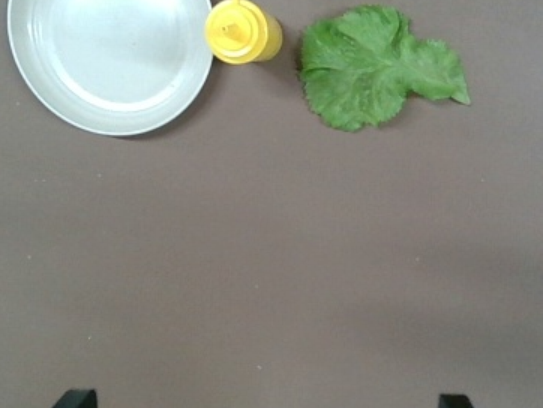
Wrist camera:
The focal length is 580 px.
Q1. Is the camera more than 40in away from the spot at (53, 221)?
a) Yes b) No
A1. b)

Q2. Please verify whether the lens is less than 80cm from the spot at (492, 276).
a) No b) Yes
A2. b)

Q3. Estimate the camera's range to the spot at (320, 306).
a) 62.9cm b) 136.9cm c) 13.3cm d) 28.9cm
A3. a)

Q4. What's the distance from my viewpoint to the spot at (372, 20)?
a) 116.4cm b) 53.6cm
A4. b)

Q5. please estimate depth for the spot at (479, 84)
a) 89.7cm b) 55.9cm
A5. b)

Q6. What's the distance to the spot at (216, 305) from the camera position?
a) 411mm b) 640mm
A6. b)

